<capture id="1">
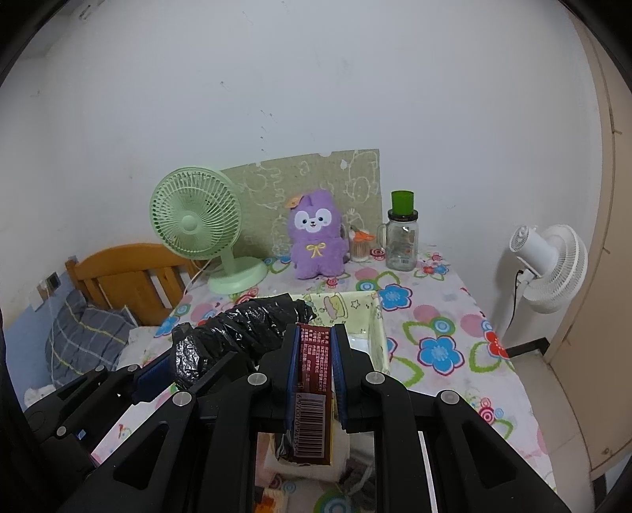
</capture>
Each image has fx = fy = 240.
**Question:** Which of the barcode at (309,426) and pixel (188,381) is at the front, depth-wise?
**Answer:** barcode at (309,426)

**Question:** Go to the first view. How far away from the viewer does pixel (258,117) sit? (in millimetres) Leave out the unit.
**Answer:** 530

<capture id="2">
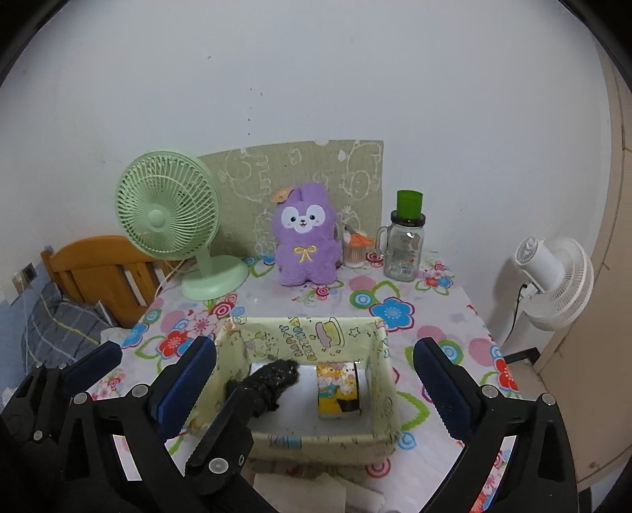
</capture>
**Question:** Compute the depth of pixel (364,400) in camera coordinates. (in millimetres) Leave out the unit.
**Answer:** 271

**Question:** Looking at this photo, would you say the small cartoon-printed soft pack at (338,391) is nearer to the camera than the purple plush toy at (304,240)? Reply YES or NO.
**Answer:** YES

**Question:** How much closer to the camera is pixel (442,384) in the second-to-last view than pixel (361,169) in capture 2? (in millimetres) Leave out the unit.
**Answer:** 228

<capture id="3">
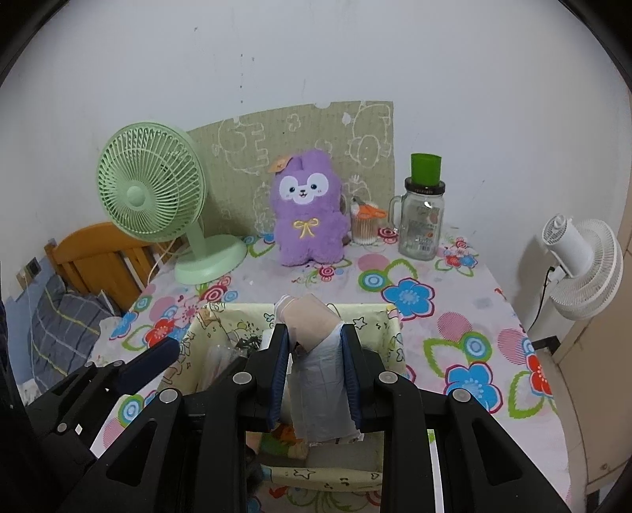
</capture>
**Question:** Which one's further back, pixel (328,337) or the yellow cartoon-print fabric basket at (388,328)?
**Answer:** yellow cartoon-print fabric basket at (388,328)

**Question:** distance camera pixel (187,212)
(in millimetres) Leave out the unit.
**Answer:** 342

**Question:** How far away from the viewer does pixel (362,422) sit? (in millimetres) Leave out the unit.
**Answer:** 64

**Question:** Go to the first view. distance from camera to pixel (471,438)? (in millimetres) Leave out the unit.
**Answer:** 48

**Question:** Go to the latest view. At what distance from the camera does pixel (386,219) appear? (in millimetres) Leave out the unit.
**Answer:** 465

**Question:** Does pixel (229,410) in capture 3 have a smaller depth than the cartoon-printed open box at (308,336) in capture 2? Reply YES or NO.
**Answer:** YES

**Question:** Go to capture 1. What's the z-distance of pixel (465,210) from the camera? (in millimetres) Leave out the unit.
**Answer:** 610

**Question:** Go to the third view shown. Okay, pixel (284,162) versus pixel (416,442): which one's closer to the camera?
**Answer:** pixel (416,442)

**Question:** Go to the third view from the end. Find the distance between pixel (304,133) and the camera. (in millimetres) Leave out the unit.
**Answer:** 551

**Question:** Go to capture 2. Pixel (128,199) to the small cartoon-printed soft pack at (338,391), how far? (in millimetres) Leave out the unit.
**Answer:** 450

